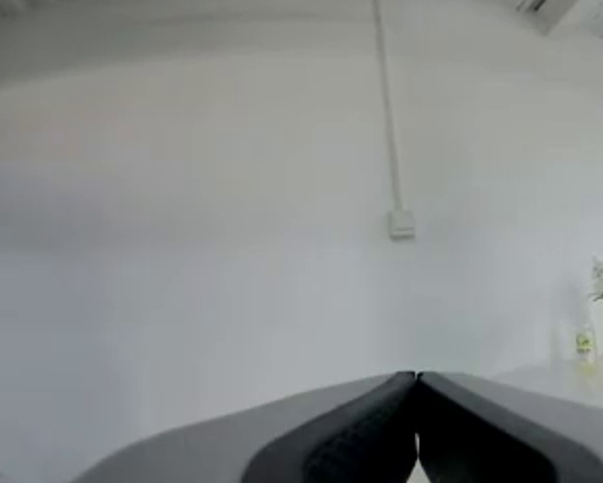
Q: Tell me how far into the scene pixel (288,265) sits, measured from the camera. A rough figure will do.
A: The distance between the lens and pixel (288,265) is 103cm.
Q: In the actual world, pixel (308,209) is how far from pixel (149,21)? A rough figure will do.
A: The segment joining pixel (308,209) and pixel (149,21) has a length of 115cm.
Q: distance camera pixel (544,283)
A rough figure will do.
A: The range from the camera to pixel (544,283) is 94cm.
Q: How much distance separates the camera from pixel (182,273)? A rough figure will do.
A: Pixel (182,273) lies at roughly 104cm from the camera.
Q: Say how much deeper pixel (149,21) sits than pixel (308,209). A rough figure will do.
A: Depth-wise, pixel (149,21) exceeds pixel (308,209) by 19cm.
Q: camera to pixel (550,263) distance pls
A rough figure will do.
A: Pixel (550,263) sits 96cm from the camera.
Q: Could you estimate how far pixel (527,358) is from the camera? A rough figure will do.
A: From the lens, pixel (527,358) is about 90cm away.
